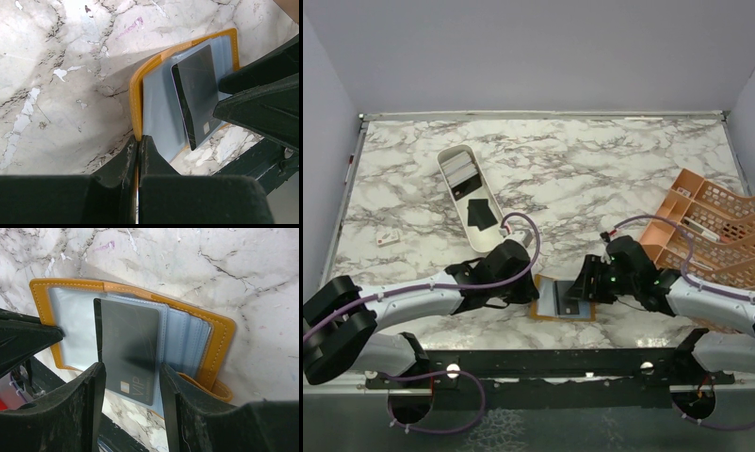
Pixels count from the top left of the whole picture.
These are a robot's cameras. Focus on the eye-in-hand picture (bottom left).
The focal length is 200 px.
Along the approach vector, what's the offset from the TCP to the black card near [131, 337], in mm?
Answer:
about 20 mm
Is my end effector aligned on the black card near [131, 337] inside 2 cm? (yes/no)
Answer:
yes
